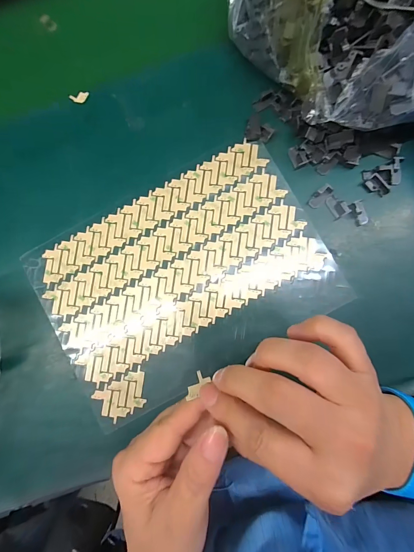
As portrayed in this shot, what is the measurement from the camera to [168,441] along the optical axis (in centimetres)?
17.2

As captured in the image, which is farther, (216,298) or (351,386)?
(216,298)

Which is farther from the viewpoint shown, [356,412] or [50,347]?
[50,347]

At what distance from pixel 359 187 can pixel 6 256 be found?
330mm

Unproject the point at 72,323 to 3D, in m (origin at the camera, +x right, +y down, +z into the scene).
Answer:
(-0.121, 0.043, 0.271)

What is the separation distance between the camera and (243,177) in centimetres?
27.4

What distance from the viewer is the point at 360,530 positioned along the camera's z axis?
215mm

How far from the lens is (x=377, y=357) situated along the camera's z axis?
0.254 m

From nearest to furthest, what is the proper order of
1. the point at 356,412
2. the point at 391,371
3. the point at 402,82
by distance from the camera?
the point at 356,412 < the point at 402,82 < the point at 391,371

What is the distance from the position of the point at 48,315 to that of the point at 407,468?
28.7cm

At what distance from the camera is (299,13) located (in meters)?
0.207

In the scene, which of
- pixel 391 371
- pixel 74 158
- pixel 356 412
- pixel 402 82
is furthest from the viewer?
pixel 74 158

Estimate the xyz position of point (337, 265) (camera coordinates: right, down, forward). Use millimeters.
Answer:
(114, -9, 263)

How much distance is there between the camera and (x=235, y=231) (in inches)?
10.66

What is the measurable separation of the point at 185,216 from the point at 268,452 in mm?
196

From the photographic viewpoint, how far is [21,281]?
0.909ft

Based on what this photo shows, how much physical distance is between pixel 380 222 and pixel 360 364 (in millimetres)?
165

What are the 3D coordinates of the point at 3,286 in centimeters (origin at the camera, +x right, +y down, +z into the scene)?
(-18.8, 1.0, 27.8)

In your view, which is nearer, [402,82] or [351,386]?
[351,386]

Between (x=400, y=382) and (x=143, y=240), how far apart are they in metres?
0.250

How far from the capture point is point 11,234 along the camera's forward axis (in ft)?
0.920

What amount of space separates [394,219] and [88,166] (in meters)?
0.280

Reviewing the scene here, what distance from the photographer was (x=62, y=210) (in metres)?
0.280
